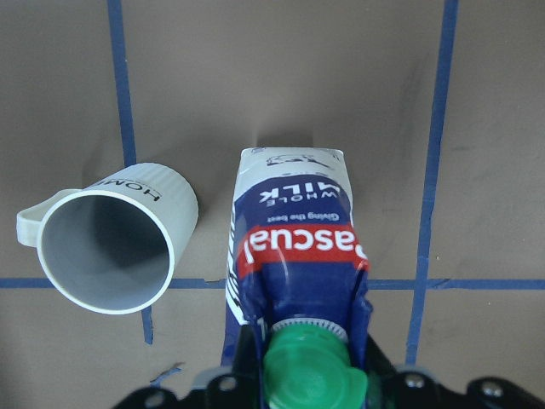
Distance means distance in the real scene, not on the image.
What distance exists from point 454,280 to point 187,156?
251mm

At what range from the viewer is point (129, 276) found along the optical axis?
0.294 m

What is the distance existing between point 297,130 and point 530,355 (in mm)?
301

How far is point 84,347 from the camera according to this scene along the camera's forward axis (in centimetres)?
37.3

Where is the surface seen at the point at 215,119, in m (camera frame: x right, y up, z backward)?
(-0.049, 0.064, -0.307)

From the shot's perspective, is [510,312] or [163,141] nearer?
[163,141]

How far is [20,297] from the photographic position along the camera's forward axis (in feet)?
1.179

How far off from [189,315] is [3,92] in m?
0.238

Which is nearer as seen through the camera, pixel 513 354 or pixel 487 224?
pixel 487 224

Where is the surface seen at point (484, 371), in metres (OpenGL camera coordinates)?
(0.196, -0.161, -0.370)

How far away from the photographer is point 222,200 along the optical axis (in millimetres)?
327

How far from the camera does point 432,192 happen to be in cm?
32.0

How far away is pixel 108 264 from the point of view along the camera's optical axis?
29.3 cm

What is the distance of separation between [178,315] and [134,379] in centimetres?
8.7

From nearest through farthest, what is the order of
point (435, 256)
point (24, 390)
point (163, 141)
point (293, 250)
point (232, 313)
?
point (293, 250), point (232, 313), point (163, 141), point (435, 256), point (24, 390)

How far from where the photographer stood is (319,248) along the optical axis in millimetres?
142

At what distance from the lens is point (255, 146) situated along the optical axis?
31.2cm

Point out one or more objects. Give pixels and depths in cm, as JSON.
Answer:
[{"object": "green cap", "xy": [306, 375], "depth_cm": 12.5}]
